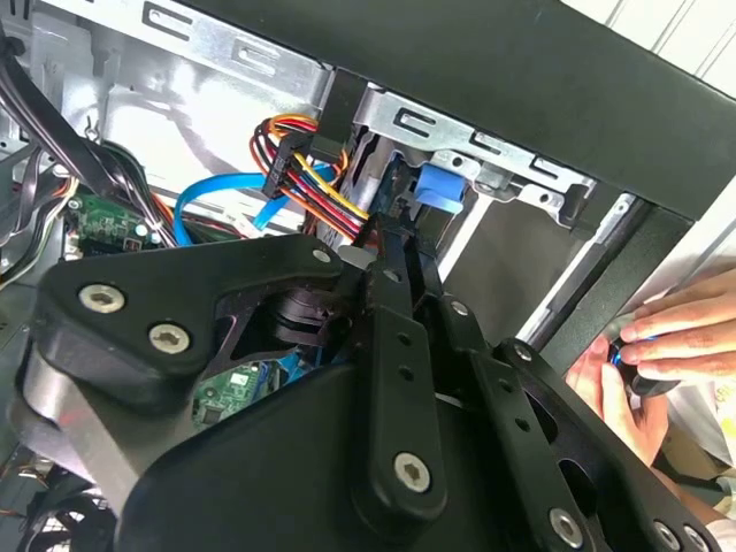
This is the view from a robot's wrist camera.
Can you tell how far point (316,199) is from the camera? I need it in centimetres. 16
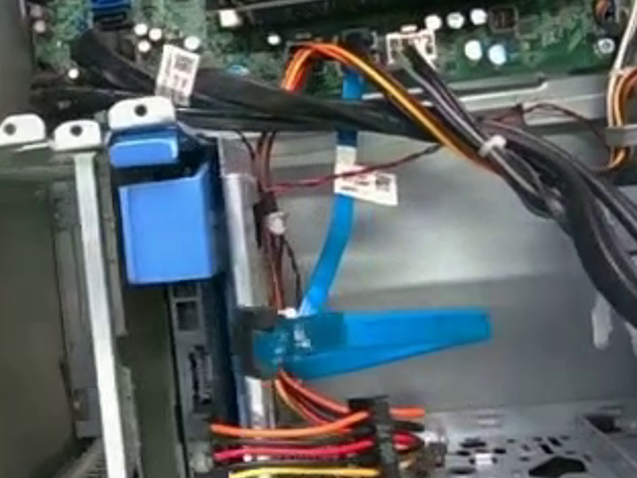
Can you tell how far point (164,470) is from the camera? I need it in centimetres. 22
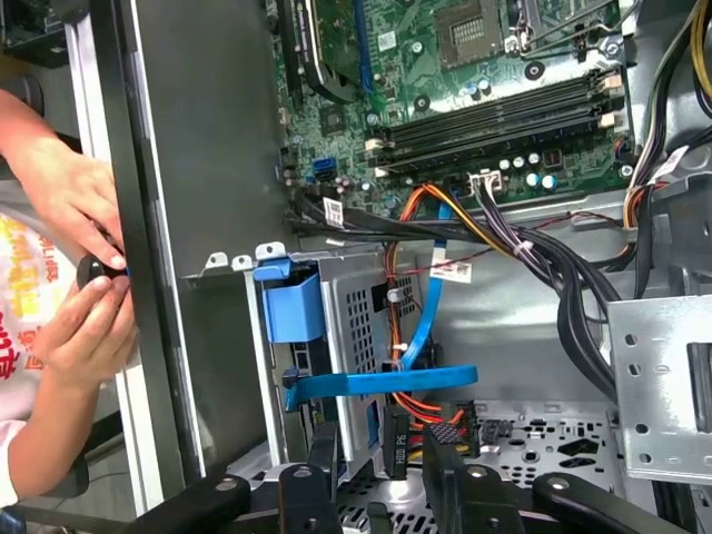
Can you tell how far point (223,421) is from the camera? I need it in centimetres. 27
